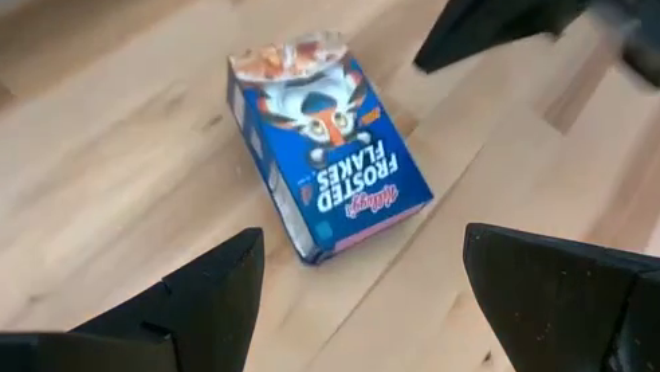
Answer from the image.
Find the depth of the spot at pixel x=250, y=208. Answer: Close to 10.2 inches.
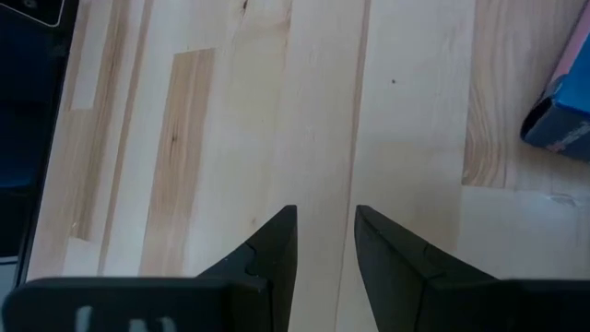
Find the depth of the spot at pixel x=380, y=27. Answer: Close to 5.4 inches.
